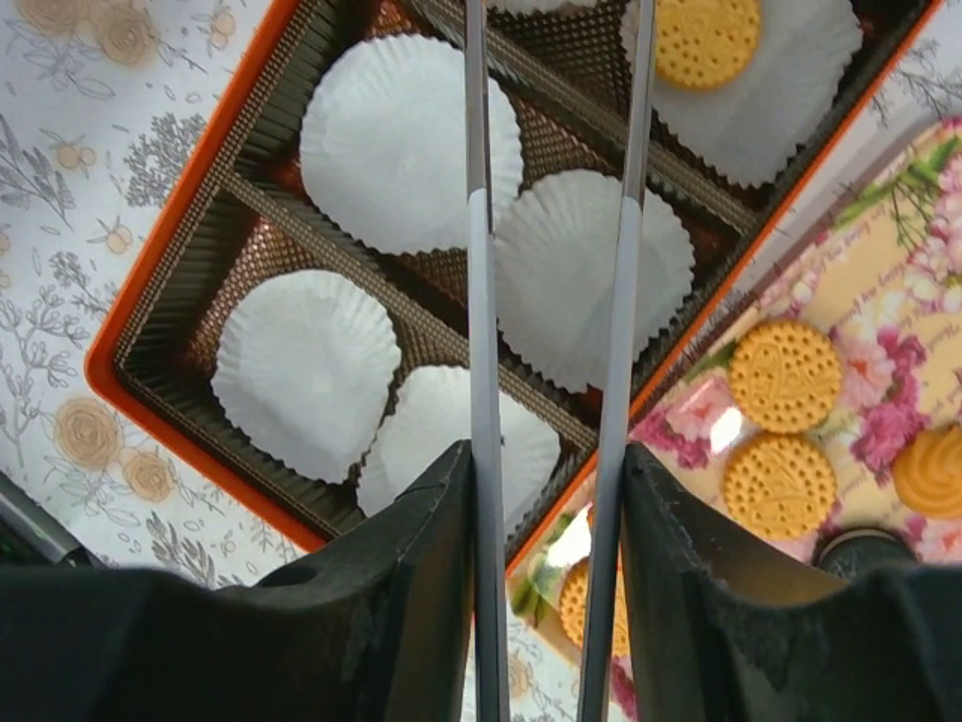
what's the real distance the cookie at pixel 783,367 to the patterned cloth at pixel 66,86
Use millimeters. about 367 mm
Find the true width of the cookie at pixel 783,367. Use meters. about 0.046 m
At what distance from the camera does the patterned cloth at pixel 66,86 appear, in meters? about 0.315 m
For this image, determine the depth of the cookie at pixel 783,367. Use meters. about 0.279 m
